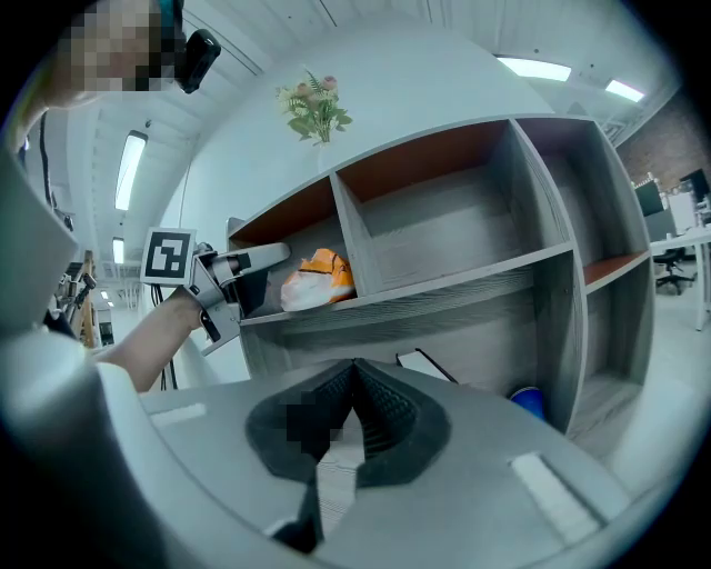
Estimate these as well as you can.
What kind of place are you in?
You are in a bright indoor room with white walls and ceiling lights, like an office or lab.
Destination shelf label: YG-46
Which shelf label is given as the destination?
YG-46
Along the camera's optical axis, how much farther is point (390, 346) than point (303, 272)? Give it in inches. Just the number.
3.1
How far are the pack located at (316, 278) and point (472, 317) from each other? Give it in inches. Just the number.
11.5
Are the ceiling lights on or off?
They are on.
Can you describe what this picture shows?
A wide-angle view past a gripper's dark fingertips shows a grey shelving unit holding a few items, with another hand-held gripper reaching in beside an orange and white package.
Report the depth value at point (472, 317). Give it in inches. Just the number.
10.9
